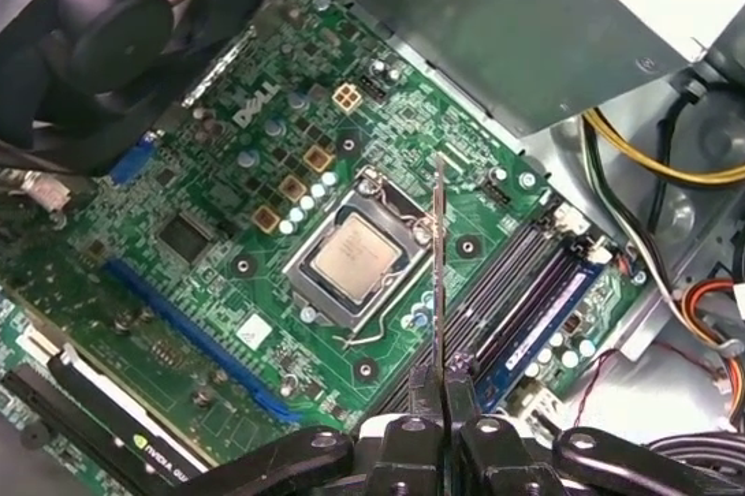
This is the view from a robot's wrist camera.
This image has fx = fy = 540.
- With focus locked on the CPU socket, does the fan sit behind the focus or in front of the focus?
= in front of the focus
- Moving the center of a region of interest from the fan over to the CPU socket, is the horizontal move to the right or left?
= right
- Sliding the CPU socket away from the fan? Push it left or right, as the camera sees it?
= right
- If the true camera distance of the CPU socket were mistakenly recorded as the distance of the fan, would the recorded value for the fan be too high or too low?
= too high
